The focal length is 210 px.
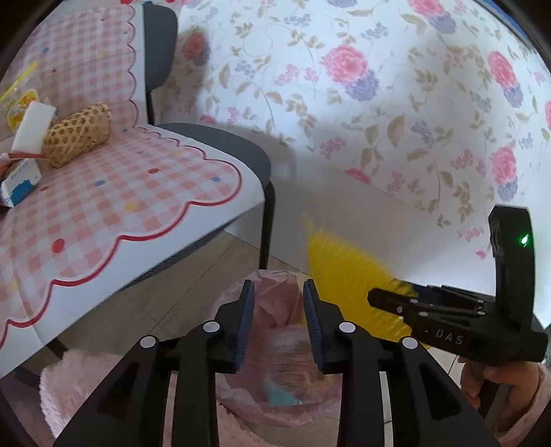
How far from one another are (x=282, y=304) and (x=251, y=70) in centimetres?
59.7

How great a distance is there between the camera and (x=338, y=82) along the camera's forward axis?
39.4 centimetres

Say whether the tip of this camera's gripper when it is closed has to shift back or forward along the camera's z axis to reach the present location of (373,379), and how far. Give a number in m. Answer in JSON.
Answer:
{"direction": "back", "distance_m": 0.082}

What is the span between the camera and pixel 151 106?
1.195 feet

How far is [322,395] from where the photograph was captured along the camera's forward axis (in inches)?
10.44

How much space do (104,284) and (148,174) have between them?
0.143 meters

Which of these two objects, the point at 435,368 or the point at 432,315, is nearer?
the point at 435,368

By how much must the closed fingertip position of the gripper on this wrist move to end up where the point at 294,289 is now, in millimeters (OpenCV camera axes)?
(34, 68, 259)

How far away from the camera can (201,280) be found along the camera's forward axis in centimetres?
64.5

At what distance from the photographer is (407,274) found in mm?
587

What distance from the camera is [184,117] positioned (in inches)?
24.23

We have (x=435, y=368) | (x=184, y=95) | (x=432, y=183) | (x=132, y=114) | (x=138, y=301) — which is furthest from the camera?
(x=184, y=95)

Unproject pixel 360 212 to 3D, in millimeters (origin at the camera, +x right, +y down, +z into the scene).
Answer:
(230, -60, 557)

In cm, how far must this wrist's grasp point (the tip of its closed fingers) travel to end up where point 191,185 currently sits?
14.8

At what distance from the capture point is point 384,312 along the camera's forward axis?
0.538 feet

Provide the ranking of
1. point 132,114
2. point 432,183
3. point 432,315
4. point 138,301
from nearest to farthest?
point 432,315 → point 132,114 → point 432,183 → point 138,301

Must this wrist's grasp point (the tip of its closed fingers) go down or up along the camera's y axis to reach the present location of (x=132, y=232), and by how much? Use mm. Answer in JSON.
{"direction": "up", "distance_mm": 36}

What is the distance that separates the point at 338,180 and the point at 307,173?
8.7 centimetres

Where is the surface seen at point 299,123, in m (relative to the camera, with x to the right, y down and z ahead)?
(0.058, -0.286, 0.495)

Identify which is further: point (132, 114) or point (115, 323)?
point (115, 323)

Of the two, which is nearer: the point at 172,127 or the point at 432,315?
the point at 432,315

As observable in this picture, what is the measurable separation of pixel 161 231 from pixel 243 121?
0.506 meters

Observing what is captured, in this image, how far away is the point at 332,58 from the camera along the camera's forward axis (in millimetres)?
362

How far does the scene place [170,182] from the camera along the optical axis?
0.674ft

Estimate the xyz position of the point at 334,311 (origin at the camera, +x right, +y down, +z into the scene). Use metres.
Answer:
(0.026, 0.035, 0.091)

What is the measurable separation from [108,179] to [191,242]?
0.467 feet

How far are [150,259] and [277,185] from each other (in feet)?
1.688
